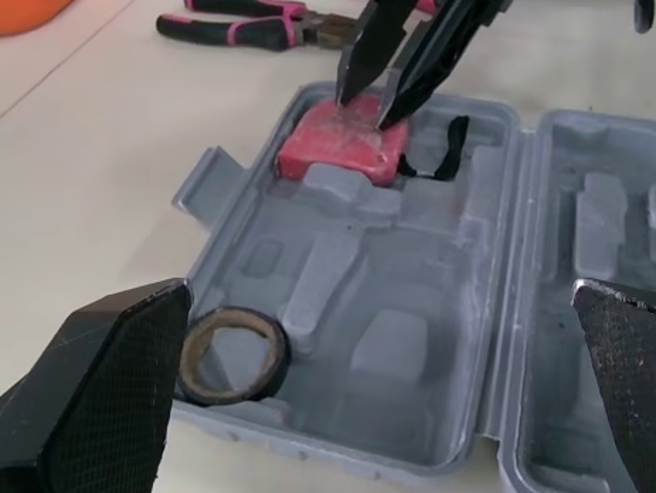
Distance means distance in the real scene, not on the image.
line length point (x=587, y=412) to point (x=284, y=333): 11 cm
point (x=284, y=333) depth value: 22 cm
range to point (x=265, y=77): 35 cm
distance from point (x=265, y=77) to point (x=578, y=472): 28 cm
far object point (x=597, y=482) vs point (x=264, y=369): point (x=264, y=369)
